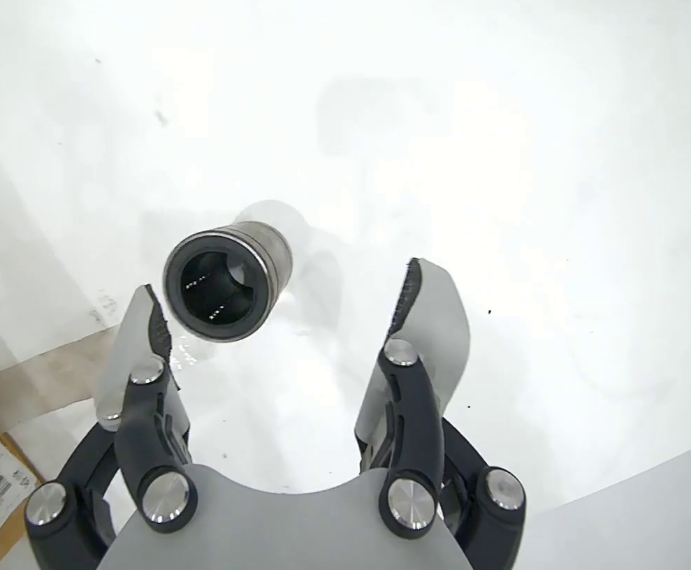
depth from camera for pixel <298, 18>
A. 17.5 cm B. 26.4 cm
A

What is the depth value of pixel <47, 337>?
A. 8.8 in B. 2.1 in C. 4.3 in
A

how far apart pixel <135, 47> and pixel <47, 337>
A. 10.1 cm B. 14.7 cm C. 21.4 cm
C

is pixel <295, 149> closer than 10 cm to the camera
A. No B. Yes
A

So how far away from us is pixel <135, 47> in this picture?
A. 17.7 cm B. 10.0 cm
A

